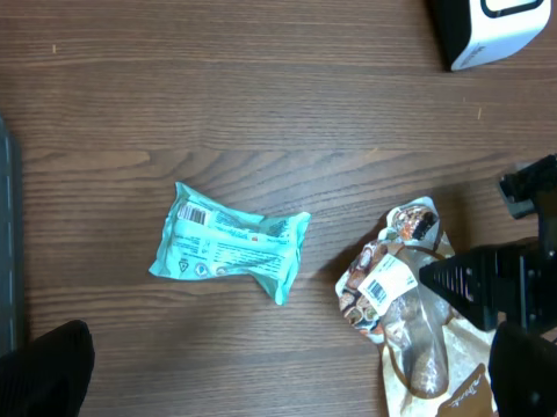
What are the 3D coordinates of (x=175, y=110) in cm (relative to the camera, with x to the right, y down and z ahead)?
(-9.7, -9.3, 36.0)

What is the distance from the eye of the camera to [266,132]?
370 millimetres

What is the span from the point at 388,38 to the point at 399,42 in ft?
0.044

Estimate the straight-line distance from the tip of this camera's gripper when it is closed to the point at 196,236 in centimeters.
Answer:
23.7

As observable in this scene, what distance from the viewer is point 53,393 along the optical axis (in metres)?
0.082

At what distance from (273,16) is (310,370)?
351 millimetres

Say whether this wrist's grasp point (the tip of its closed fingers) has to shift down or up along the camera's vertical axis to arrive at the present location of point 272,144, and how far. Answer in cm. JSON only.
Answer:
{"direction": "up", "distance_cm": 9.7}

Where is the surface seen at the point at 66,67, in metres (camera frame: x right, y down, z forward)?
(-0.195, -0.130, 0.349)

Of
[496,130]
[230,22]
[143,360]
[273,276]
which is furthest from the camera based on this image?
[496,130]

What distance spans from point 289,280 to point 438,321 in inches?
6.69

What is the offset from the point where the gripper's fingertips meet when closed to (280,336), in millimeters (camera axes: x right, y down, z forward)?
(1, 87, 261)

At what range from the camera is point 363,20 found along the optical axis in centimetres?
39.4

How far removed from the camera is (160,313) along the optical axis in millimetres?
343

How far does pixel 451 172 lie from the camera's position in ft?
1.291

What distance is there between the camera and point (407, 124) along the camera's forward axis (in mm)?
391

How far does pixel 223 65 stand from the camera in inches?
14.54

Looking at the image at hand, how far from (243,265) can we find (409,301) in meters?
0.173

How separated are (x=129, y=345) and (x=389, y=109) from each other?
0.340 m

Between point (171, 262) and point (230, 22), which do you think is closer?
point (171, 262)

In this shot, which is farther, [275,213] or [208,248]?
[275,213]

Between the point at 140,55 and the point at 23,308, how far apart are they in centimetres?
25.1

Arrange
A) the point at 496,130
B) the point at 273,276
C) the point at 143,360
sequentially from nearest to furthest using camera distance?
the point at 273,276
the point at 143,360
the point at 496,130

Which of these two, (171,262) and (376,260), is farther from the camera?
(376,260)

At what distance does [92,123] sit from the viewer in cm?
34.8

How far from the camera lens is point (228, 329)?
13.78 inches

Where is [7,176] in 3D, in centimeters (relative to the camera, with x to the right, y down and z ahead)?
(-21.4, -2.5, 30.0)

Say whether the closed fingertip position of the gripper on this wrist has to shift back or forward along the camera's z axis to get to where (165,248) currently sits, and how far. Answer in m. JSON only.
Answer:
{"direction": "forward", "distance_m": 0.228}
